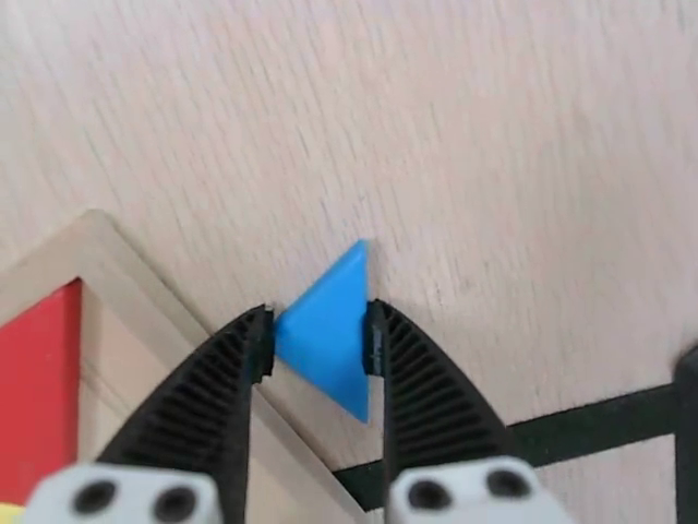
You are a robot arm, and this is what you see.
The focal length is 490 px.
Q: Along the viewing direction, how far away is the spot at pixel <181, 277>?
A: 12.2 centimeters.
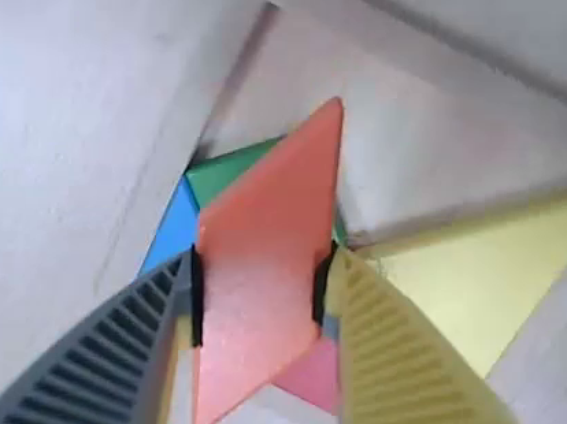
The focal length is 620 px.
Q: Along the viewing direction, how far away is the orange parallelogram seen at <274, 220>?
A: 12.3 centimeters.
